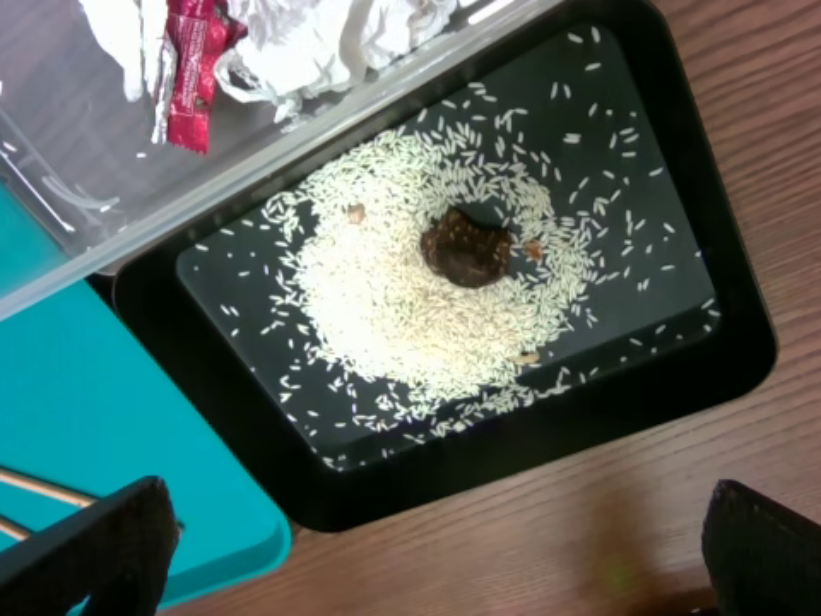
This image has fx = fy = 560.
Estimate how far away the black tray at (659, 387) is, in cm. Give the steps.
Real size ≈ 28.0 cm
Edge pixels: (166, 370), (717, 177)
Size in the image = sqrt((717 - 166)^2 + (370 - 177)^2) = 584 px
Distance = focal length * real size / size in the image = 560 * 28.0 / 584 = 26.8 cm
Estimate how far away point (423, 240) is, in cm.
27.6
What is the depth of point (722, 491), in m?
0.090
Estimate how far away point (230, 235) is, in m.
0.288
